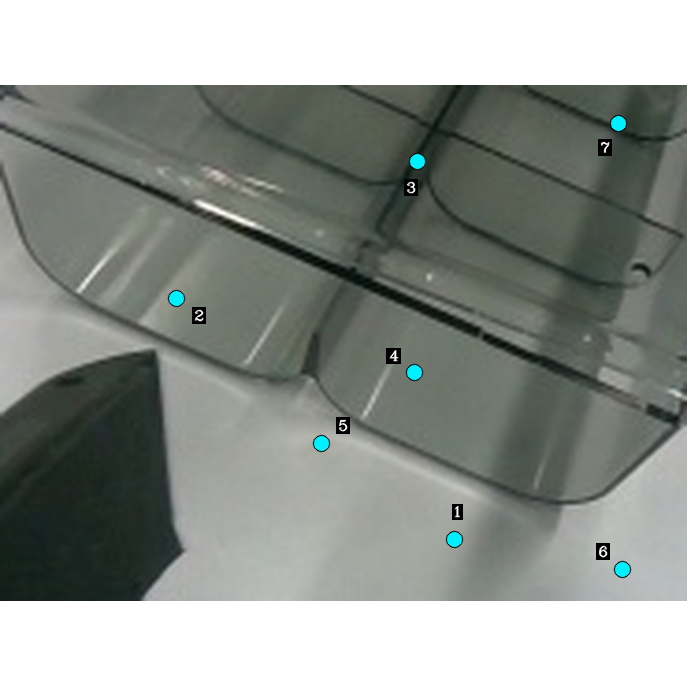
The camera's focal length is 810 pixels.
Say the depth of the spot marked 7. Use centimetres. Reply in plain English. The spot marked 7 has a depth from the camera of 21.9 cm.
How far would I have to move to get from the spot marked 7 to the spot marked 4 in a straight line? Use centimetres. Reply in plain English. The segment joining the spot marked 7 and the spot marked 4 has a length of 12.2 cm.
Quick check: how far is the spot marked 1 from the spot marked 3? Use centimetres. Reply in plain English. Between the spot marked 1 and the spot marked 3, the distance is 8.1 cm.
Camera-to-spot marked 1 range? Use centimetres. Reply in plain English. In this image, the depth of the spot marked 1 is roughly 15.3 cm.
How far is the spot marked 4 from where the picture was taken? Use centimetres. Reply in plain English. The image puts the spot marked 4 at a depth of 13.9 cm.
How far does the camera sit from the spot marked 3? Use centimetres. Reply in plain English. In camera coordinates, the spot marked 3 has a depth of 17.5 cm.
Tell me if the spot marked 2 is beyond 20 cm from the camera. no
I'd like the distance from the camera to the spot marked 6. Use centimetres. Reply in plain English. The camera is separated from the spot marked 6 by 15.3 cm.
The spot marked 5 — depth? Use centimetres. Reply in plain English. In camera coordinates, the spot marked 5 has a depth of 16.1 cm.
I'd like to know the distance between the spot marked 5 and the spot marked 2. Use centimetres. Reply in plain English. The vector from the spot marked 5 to the spot marked 2 has a length of 3.9 cm.
